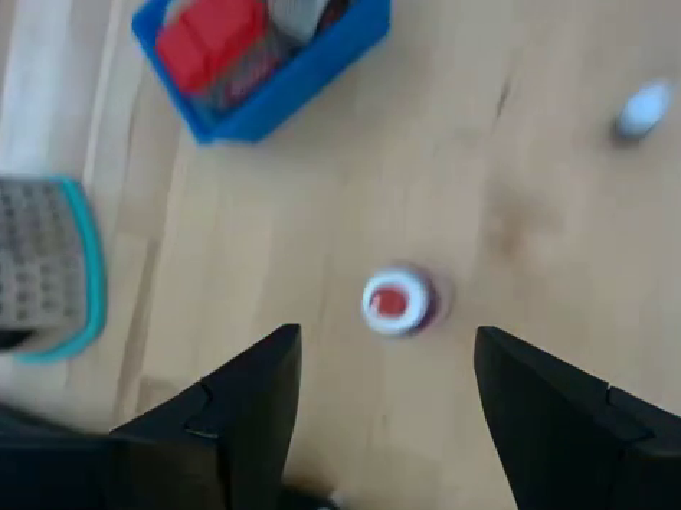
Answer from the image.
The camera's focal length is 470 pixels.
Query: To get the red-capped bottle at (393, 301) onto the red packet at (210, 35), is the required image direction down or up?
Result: up
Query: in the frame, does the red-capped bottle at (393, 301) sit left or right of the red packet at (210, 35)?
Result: right
